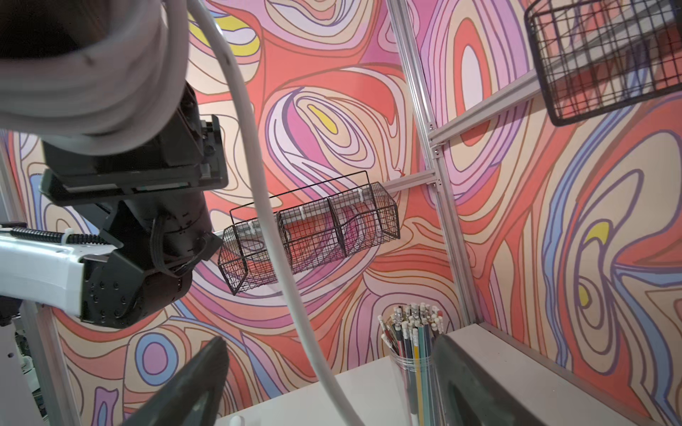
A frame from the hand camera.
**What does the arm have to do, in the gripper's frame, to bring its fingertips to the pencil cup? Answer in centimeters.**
11.4 cm to the right, 23.2 cm down, 13.5 cm forward

